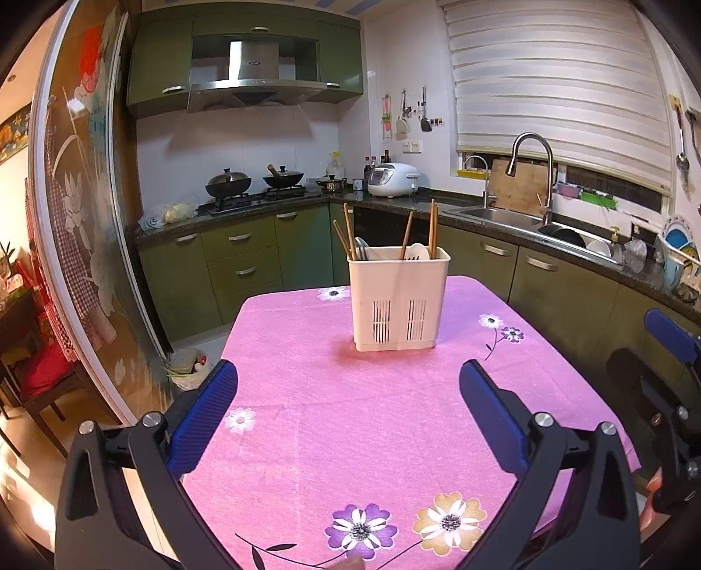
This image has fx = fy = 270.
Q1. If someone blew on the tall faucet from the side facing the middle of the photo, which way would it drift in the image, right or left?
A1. right

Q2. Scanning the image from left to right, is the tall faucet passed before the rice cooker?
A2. no

